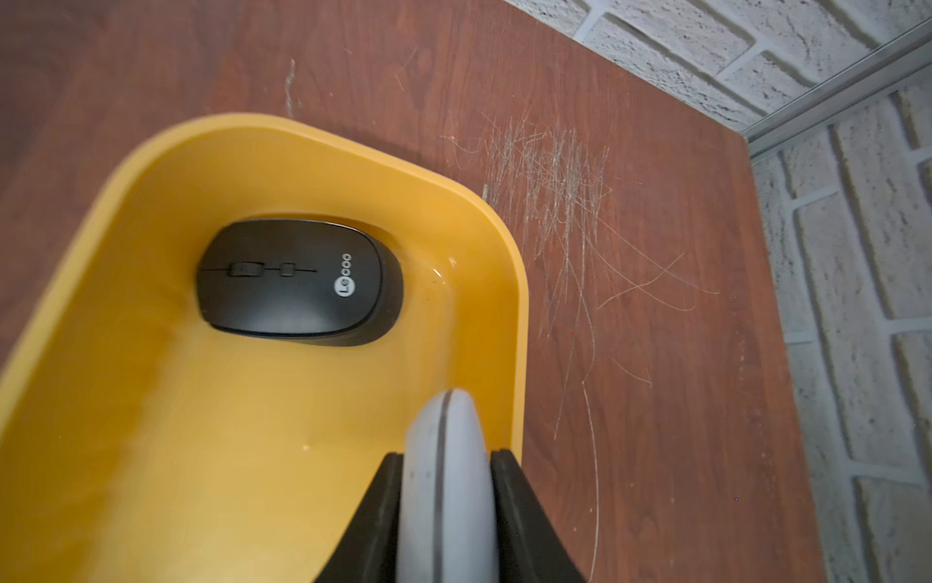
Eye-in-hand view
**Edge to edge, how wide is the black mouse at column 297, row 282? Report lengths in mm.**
55 mm

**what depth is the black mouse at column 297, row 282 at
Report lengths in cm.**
15.4 cm

